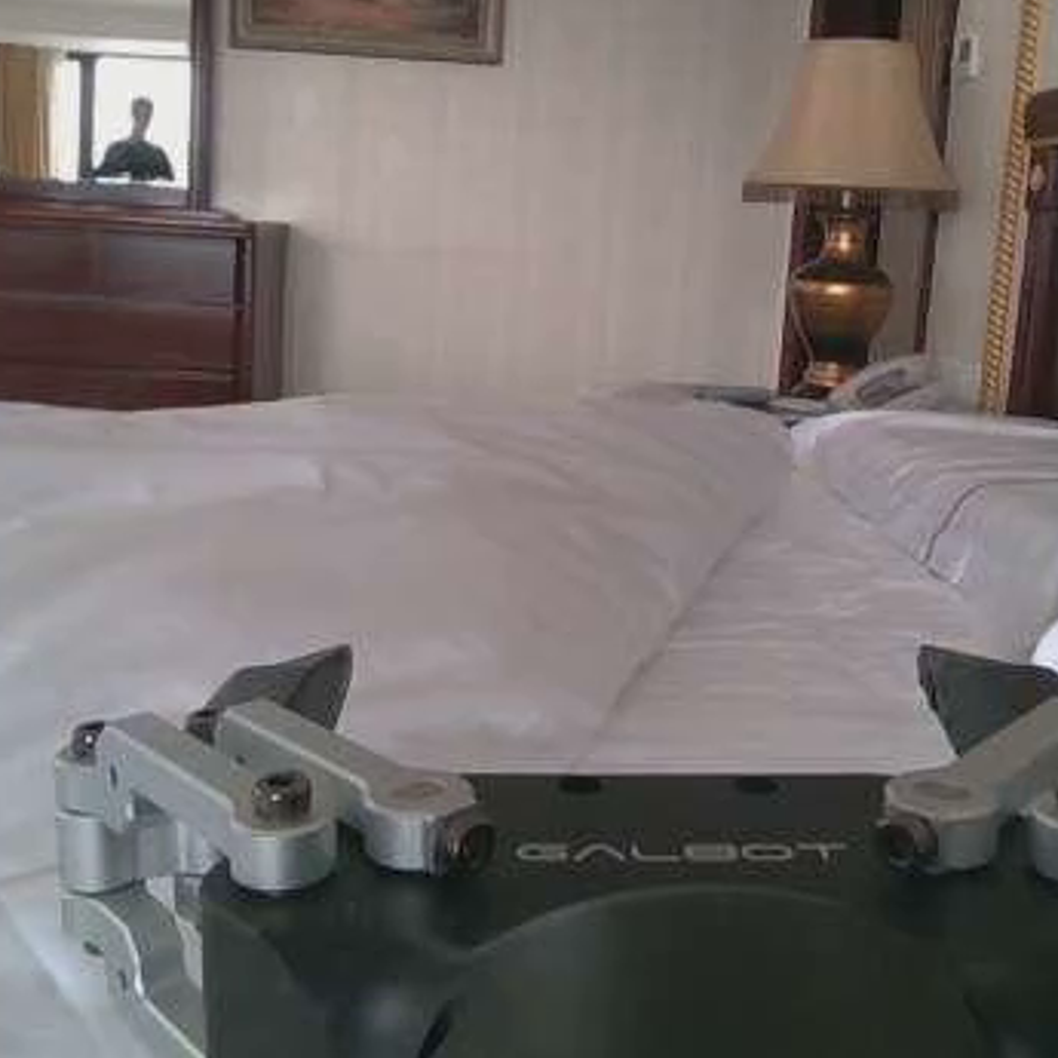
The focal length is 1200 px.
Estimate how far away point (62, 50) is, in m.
3.497
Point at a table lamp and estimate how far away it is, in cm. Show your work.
Location: (857, 139)
Opposite edges: (812, 41), (882, 323)
Size in pixels = √((882 - 812)² + (323 - 41)²) = 291 px
Physical size ≈ 59.1 cm
Distance from the camera = focal length · physical size / size in pixels = 1200 · 59.1 / 291 = 243.7 cm
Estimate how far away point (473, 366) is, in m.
3.772
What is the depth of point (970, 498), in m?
1.327
